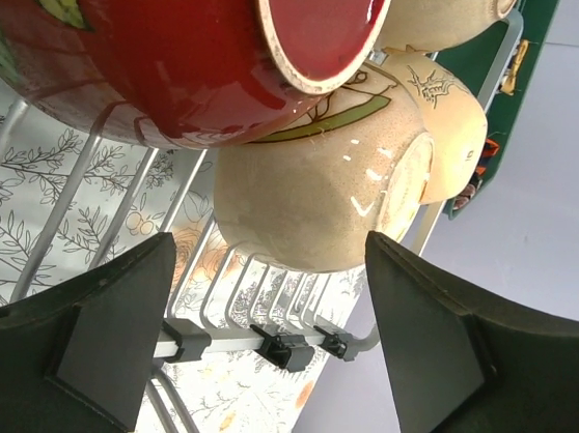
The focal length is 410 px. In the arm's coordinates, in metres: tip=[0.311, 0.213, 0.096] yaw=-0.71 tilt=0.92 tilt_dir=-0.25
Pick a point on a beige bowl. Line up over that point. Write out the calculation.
Beige bowl: at (303, 192)
Where the gripper would land: (219, 216)
Gap right in the image ≈ 0.017 m
Gap up in the image ≈ 0.014 m
Image right, in the arm's axes = (cos(yaw), sin(yaw)) = (cos(-0.71), sin(-0.71)) = (0.758, -0.652)
Image up, in the arm's axes = (-sin(yaw), cos(yaw)) = (0.652, 0.758)
Move = gap right · image right + gap up · image up = 0.017 · (0.758, -0.652) + 0.014 · (0.652, 0.758) = (0.022, 0.000) m
Goal = tip + move = (0.311, 0.213) + (0.022, 0.000) = (0.333, 0.213) m
Distance to move = √(0.022² + 0.000²) = 0.022 m
Lined up before moving (within 0.02 m)? 0.022 ≥ 0.02, so no
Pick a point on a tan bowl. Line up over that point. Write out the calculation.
Tan bowl: at (455, 117)
Where the gripper would land: (219, 216)
Gap right in the image ≈ 0.158 m
Gap up in the image ≈ 0.008 m
Image right, in the arm's axes = (cos(yaw), sin(yaw)) = (cos(-0.71), sin(-0.71)) = (0.758, -0.652)
Image up, in the arm's axes = (-sin(yaw), cos(yaw)) = (0.652, 0.758)
Move = gap right · image right + gap up · image up = 0.158 · (0.758, -0.652) + 0.008 · (0.652, 0.758) = (0.125, -0.097) m
Goal = tip + move = (0.311, 0.213) + (0.125, -0.097) = (0.436, 0.116) m
Distance to move = √(0.125² + (-0.097)²) = 0.158 m
Lined up before moving (within 0.02 m)? 0.158 ≥ 0.02, so no
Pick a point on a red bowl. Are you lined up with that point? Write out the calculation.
Red bowl: at (194, 41)
Where the gripper would land: (219, 216)
Gap right in the image ≈ -0.042 m
Gap up in the image ≈ 0.077 m
Image right, in the arm's axes = (cos(yaw), sin(yaw)) = (cos(-0.71), sin(-0.71)) = (0.758, -0.652)
Image up, in the arm's axes = (-sin(yaw), cos(yaw)) = (0.652, 0.758)
Move = gap right · image right + gap up · image up = -0.042 · (0.758, -0.652) + 0.077 · (0.652, 0.758) = (0.018, 0.086) m
Goal = tip + move = (0.311, 0.213) + (0.018, 0.086) = (0.329, 0.299) m
Distance to move = √(0.018² + 0.086²) = 0.088 m
Lined up (within 0.02 m)? 0.088 ≥ 0.02, so no
